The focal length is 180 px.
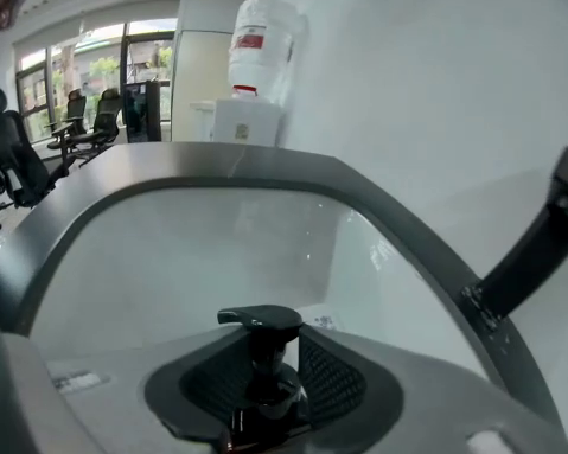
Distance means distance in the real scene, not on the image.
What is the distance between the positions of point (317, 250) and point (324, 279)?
0.04m

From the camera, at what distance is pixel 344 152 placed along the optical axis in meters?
0.40

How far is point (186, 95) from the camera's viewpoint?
2.01 metres

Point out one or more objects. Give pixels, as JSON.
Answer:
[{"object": "dark pump bottle", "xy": [261, 397]}]

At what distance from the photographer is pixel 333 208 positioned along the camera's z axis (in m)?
0.24

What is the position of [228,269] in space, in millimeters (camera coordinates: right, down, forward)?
(-67, 51, 204)

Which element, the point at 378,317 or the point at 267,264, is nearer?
the point at 378,317

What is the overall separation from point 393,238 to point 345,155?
280mm

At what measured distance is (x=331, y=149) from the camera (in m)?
0.45

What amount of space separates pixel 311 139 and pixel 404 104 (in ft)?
1.05

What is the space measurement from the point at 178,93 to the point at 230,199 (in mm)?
2946

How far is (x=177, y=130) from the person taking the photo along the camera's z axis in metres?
2.23

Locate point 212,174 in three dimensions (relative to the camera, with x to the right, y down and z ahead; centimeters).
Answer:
(-8.4, -6.3, 20.1)

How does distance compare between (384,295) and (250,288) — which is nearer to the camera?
(384,295)

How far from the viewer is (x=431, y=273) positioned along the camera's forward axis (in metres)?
0.14

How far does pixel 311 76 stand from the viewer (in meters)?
0.50

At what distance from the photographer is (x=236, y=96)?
2.080ft

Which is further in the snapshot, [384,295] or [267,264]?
[267,264]
